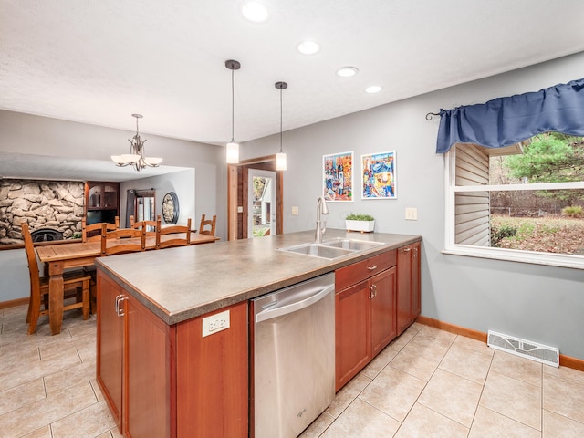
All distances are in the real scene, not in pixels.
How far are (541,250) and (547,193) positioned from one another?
461 millimetres

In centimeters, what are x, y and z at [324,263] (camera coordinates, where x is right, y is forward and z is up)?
(19, 164, -26)

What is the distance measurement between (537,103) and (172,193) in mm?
5255

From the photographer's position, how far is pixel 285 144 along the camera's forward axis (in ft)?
13.1

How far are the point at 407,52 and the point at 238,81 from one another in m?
1.37

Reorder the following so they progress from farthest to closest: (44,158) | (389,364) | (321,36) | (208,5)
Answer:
(44,158), (389,364), (321,36), (208,5)

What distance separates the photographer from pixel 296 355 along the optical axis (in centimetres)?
136

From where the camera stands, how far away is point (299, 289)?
1.39 metres

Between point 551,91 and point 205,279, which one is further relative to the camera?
point 551,91

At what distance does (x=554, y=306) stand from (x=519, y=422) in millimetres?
1034

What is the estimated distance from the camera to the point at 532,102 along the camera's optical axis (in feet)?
6.88

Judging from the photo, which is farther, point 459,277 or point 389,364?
point 459,277

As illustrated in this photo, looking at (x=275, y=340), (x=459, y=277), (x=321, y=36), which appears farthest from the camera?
(x=459, y=277)

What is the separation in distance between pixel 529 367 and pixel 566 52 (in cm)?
232

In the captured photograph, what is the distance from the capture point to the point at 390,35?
70.0 inches

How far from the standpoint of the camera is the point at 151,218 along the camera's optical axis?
20.5 ft

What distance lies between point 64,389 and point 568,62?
4238 millimetres

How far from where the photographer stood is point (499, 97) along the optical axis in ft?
7.55

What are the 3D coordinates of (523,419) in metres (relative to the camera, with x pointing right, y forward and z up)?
(1.33, 1.59, -1.15)

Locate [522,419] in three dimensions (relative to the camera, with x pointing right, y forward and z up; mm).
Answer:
(1322, 1587, -1149)

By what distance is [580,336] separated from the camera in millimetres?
2031

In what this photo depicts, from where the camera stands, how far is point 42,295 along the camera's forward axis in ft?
9.48
